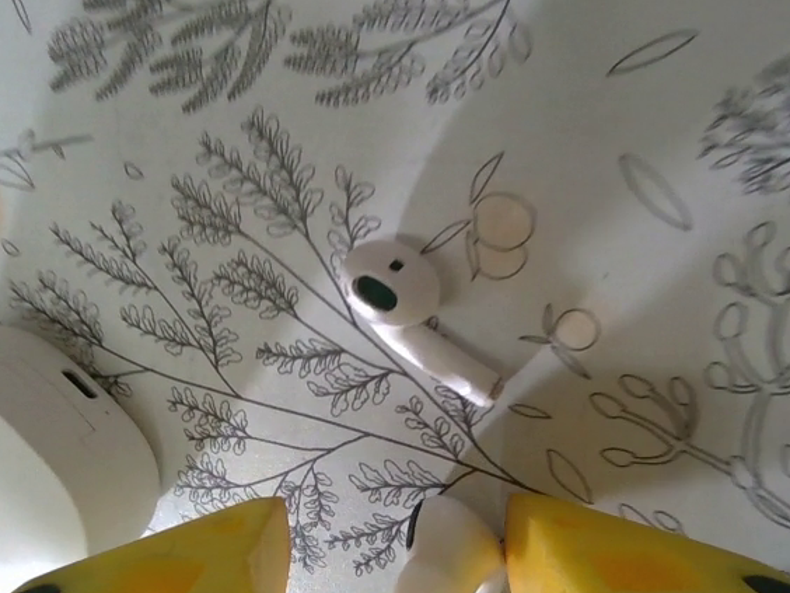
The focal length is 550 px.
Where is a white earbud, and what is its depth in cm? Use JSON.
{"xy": [391, 285], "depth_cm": 7.7}
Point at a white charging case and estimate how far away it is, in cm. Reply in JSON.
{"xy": [48, 475], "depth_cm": 9.4}
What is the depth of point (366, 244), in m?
0.09
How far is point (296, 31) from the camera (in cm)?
8.7
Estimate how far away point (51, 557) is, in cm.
9.7
